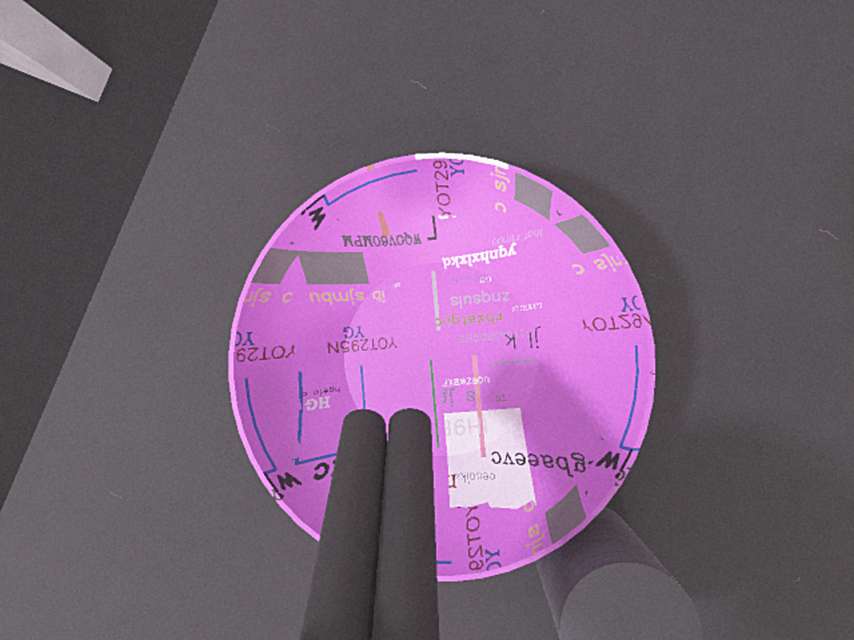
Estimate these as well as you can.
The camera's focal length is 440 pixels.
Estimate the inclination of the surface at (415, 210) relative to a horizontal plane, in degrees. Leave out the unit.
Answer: 46
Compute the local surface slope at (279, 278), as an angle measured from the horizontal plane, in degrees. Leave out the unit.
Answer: 53
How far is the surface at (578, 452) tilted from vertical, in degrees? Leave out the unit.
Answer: 42
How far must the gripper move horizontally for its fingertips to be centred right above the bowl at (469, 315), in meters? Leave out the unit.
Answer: 0.022
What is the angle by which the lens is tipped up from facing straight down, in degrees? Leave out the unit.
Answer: 5
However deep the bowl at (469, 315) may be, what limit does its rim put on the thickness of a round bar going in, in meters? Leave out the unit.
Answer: 0.139
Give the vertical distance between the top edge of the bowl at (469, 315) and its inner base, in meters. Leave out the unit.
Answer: 0.033
